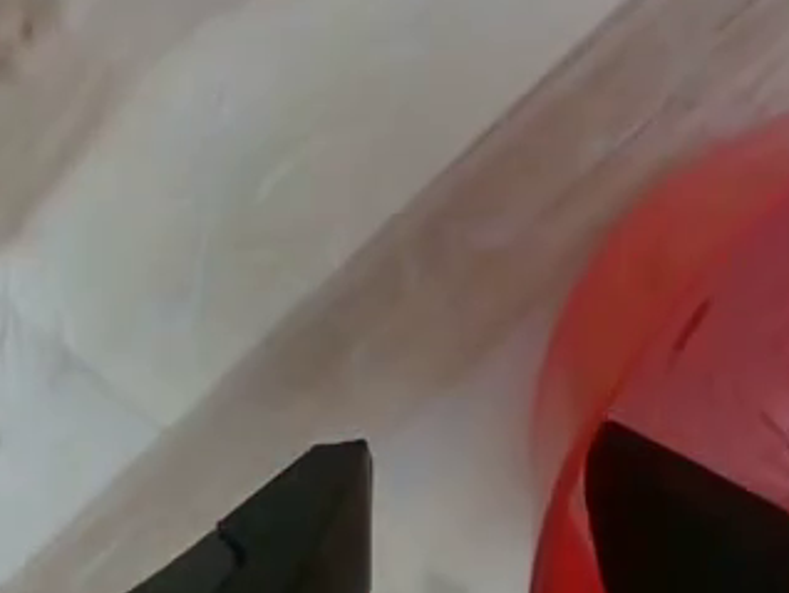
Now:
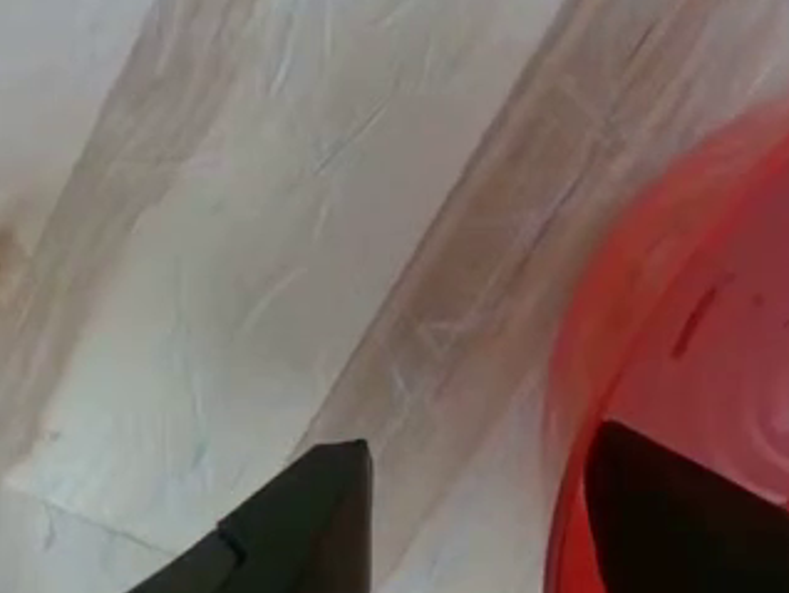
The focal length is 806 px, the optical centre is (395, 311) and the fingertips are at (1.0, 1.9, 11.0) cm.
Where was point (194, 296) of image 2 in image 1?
[229, 128]
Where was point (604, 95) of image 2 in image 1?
[697, 46]
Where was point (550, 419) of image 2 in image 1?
[552, 376]
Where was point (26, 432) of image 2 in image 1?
[6, 225]
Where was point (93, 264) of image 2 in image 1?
[134, 60]
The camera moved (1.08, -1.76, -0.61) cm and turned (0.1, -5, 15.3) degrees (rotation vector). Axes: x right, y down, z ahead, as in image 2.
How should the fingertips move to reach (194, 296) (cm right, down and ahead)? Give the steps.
Same point in image 1: (229, 128)
Lens distortion: small
Corrected for the turn = (229, 128) rotated by (-0.1, 5, -15.3) degrees = (259, 173)
Disparity in y = 173 - 296 = -123 px
Pixels from centre = 173 - 311 = -138 px
Depth = (focal length * move down - pixels from centre * move ahead) / disparity = (806 * (-1.76) - (-138) * (-0.61)) / (-123) = (-1418.56 - 84.18) / (-123) = -1502.74 / (-123) = 12.2 cm
Right of the camera = (x - centre x) * depth / focal length = (194 - 395) * 12.2 / 806 = -3.0 cm
Down from the camera = (y - centre y) * depth / focal length = (296 - 311) * 12.2 / 806 = -0.2 cm
From the fingertips = (right, down, depth) - fingertips = (-3.0, -0.2, 12.2) - (1.0, 1.9, 11.0) = (-4.0, -2.1, 1.2) cm
Between the fingers? no
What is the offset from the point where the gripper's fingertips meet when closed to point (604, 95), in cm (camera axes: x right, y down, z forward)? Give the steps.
Same point in image 1: (697, 46)
Lens distortion: small
Corrected for the turn = (697, 46) rotated by (-0.1, 5, -15.3) degrees = (694, -43)
Disparity in y = -43 - 95 = -138 px
Pixels from centre = -43 - 311 = -354 px
Depth = (focal length * move down - pixels from centre * move ahead) / disparity = (806 * (-1.76) - (-354) * (-0.61)) / (-138) = (-1418.56 - 215.94) / (-138) = -1634.5 / (-138) = 11.8 cm
Right of the camera = (x - centre x) * depth / focal length = (604 - 395) * 11.8 / 806 = 3.1 cm
Down from the camera = (y - centre y) * depth / focal length = (95 - 311) * 11.8 / 806 = -3.2 cm
From the fingertips = (right, down, depth) - fingertips = (3.1, -3.2, 11.8) - (1.0, 1.9, 11.0) = (2.1, -5.1, 0.8) cm
Between the fingers? no
